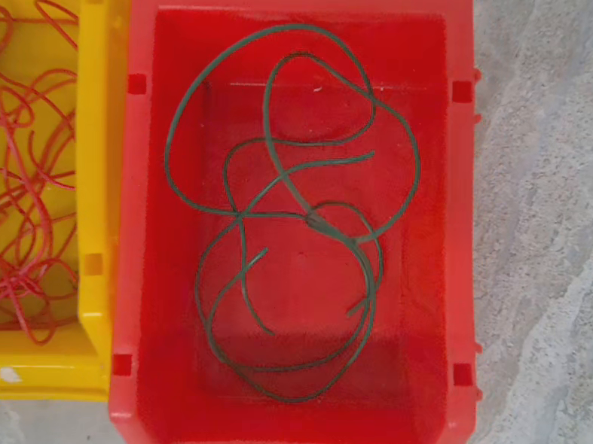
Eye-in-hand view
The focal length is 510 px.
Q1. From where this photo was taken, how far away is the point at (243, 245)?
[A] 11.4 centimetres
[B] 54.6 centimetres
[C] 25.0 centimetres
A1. C

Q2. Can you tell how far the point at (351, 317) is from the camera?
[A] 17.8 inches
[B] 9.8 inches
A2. B

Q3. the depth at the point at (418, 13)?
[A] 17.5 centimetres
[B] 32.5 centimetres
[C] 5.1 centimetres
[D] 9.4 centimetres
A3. A

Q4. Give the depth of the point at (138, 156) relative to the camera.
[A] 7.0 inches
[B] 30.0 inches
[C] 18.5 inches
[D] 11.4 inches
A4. A

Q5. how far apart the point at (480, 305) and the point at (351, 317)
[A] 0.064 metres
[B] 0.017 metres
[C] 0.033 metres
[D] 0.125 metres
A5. A

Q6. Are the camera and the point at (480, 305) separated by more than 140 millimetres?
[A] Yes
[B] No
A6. A

